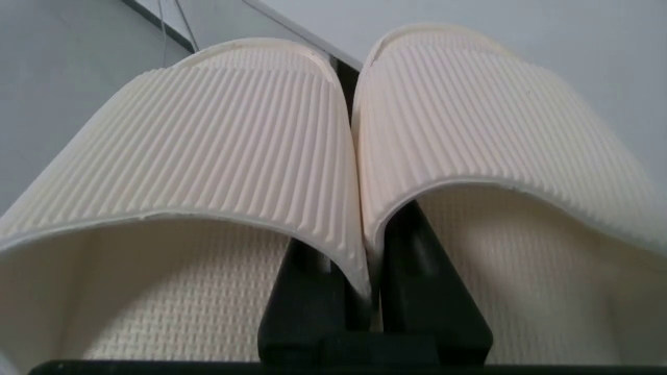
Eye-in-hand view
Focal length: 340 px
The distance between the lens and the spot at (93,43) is 154.2cm.
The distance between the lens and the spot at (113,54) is 151.1cm.
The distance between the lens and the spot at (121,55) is 150.7cm.
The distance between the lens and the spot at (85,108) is 137.1cm.
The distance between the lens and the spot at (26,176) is 124.4cm.
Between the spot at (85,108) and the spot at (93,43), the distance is 38.8cm.
